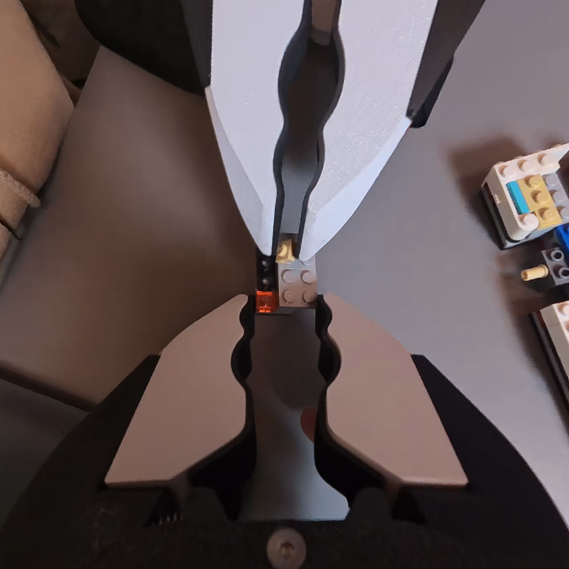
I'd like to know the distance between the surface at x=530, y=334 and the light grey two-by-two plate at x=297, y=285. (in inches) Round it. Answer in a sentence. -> It comes to 4in.
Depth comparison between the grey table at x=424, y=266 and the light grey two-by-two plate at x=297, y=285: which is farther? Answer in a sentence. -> I'd go with the grey table.
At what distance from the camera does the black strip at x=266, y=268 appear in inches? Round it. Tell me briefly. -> Around 5in.
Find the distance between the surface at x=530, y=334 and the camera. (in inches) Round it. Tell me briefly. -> Maybe 6in.
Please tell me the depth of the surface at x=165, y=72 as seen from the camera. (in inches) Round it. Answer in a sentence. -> The depth is 9in.
